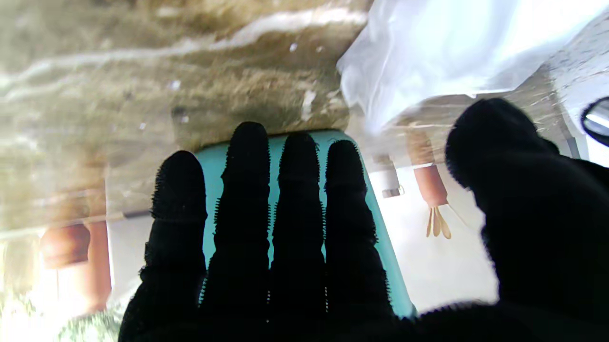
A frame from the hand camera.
Question: How far do you reckon the spot at pixel (x=411, y=243) is from the spot at pixel (x=452, y=281)?
[1] 4.9in
[2] 2.6in
[3] 1.4in
Answer: 1

Question: Report the depth value at the spot at pixel (x=423, y=236).
[1] 12.6in
[2] 24.3in
Answer: 2

Question: hey which is further back, the spot at pixel (x=452, y=281) or the spot at pixel (x=408, y=59)
[1] the spot at pixel (x=452, y=281)
[2] the spot at pixel (x=408, y=59)
Answer: 1

Question: Is the spot at pixel (x=218, y=54) more in the foreground than the spot at pixel (x=13, y=303)?
[1] No
[2] Yes
Answer: 2

